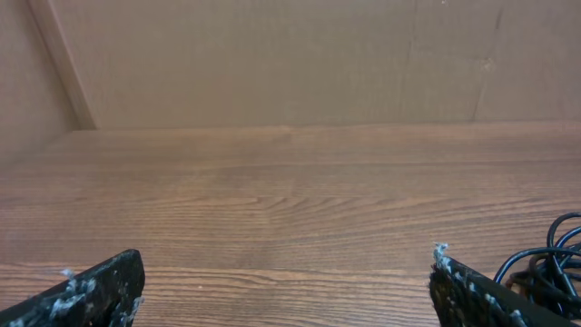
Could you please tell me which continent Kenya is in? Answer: Africa
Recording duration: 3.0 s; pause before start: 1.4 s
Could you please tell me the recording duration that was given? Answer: The recording duration given is 3.0 s.
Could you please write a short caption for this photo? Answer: Two gripper fingers reach over a mostly empty wooden surface with a tangle of cable at the right.
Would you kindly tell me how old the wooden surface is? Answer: I'm sorry, but I can't tell the age of the wooden surface from a photo.
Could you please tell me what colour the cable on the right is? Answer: The cable is black.
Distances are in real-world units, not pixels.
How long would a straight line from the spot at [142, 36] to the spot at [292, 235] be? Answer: around 49.0 cm
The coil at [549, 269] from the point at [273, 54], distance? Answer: around 50.4 cm
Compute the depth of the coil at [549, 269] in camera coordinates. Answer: around 25.5 cm
